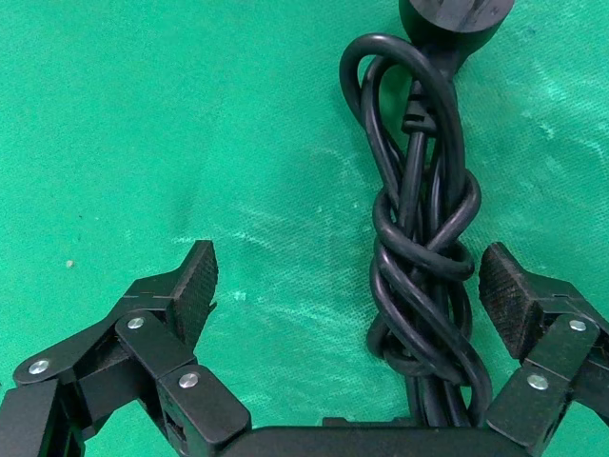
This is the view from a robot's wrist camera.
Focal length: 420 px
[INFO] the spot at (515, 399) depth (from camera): 77 millimeters
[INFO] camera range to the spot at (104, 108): 168 millimeters
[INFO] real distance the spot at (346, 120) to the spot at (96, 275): 119 millimeters
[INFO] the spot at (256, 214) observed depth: 163 millimeters
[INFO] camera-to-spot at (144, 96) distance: 165 millimeters
